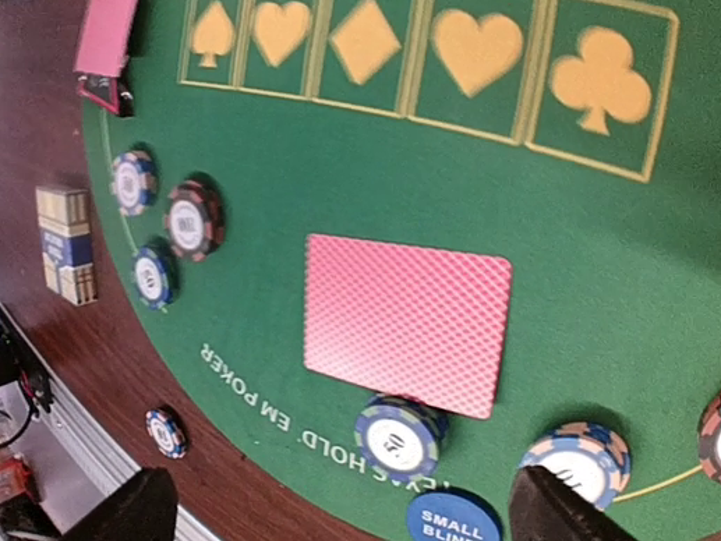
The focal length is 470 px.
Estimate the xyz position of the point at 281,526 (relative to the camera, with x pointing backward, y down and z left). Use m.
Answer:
(-0.282, 0.171, 0.051)

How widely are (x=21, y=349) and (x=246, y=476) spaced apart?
42.0cm

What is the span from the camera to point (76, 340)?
0.392 meters

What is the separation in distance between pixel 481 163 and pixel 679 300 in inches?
3.29

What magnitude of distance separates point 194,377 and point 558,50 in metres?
0.266

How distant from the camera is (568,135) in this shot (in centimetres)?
14.0

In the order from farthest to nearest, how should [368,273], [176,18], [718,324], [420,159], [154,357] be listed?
[154,357] → [176,18] → [368,273] → [420,159] → [718,324]

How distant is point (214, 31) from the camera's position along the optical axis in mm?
208

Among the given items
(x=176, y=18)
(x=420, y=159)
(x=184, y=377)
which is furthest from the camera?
(x=184, y=377)

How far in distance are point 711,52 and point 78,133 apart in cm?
38.4

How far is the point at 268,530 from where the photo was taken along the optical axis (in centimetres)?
29.1

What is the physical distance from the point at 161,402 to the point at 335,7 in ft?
0.952

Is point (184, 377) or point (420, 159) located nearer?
point (420, 159)

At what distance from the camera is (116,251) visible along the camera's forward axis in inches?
11.92

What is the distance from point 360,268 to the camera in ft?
0.640

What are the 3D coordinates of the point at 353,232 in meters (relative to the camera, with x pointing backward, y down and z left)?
(-0.194, -0.016, 0.003)

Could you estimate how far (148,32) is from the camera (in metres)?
0.236

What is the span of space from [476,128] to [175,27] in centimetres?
17.8

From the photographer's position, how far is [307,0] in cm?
17.7

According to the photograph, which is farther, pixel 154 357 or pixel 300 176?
pixel 154 357

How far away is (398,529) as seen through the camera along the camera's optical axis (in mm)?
222

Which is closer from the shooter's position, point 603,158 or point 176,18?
point 603,158

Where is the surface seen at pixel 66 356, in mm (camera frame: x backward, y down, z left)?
(-420, 93, 303)
